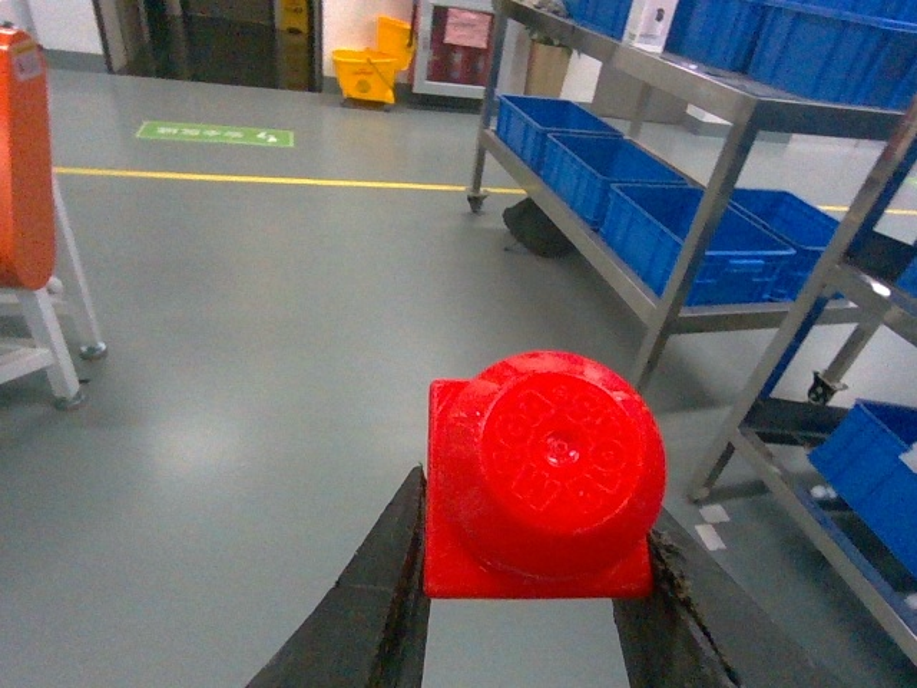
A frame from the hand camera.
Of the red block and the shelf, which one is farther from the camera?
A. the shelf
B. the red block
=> A.
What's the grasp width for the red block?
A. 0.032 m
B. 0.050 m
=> A.
